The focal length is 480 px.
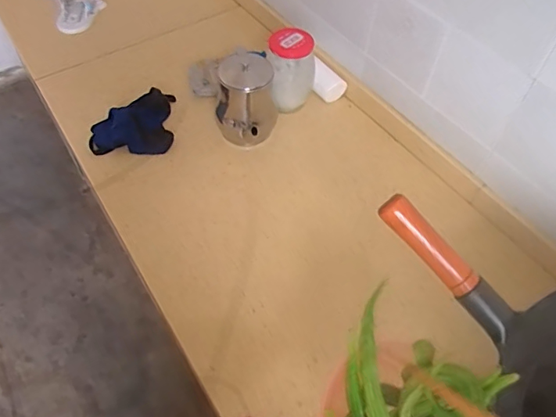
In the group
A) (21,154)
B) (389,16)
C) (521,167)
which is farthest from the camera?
(21,154)

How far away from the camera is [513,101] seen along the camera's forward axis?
2.393 feet

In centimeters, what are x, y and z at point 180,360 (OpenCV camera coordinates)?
(-30.0, 45.7, 150.7)

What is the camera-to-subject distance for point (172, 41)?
4.187 ft

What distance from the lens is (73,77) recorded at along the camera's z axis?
1176 mm

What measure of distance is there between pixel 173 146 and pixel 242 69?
0.730 ft

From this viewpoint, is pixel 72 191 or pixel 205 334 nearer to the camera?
pixel 205 334

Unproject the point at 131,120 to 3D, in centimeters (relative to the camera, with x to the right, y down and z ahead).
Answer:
(-31.1, -18.7, 99.8)

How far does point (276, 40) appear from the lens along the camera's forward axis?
3.054 ft

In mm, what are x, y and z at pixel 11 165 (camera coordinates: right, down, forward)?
(-1208, -195, 2116)

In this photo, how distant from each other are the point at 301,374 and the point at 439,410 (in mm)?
234

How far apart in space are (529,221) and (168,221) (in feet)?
1.981

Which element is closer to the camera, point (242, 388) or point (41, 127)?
point (242, 388)

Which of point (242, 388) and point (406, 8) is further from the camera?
point (406, 8)

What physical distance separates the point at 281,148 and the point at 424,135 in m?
0.279

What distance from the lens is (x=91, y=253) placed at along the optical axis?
1.797 m

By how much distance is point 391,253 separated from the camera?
0.844m

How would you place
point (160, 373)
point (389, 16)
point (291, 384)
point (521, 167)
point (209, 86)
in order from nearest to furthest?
point (291, 384), point (521, 167), point (389, 16), point (209, 86), point (160, 373)

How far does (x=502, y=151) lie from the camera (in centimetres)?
79.6

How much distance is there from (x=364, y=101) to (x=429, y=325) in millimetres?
483

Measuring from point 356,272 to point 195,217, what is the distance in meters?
0.288

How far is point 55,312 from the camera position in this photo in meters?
1.605

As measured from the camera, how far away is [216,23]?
131.0 cm
